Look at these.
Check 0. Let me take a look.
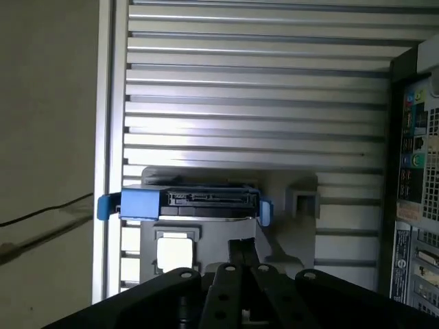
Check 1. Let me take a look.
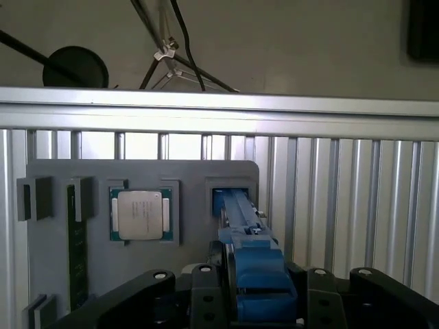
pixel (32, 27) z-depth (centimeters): 101
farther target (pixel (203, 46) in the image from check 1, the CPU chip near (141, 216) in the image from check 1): pixel (203, 46) in the image from check 1
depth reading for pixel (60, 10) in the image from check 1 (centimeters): 102
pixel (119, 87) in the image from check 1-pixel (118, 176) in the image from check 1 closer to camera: pixel (118, 176) in the image from check 1
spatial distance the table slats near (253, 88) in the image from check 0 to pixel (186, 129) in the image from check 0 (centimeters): 10
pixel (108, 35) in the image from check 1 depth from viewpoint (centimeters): 102
